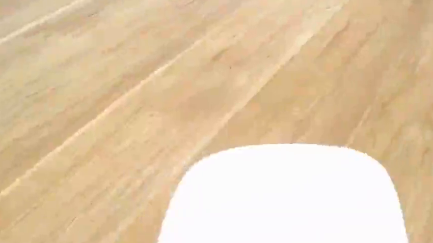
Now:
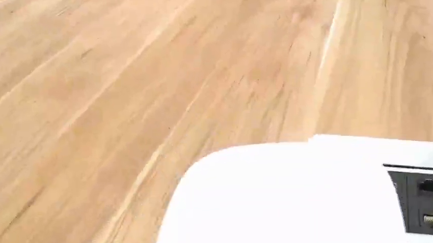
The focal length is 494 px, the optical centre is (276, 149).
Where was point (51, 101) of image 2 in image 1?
[170, 119]
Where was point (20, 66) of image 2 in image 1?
[141, 63]
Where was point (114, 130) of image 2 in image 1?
hidden
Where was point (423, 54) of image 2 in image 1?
out of view
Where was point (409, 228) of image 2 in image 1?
out of view
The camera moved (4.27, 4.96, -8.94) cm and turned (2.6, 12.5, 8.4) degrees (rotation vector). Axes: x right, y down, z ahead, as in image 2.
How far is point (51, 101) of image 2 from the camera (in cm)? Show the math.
Match in image 1: (170, 119)
Lens distortion: too large to triangulate
Depth by eye ≈ 40.0 cm
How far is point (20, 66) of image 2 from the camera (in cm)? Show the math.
Match in image 1: (141, 63)
Lens distortion: too large to triangulate
Depth by eye ≈ 46.1 cm
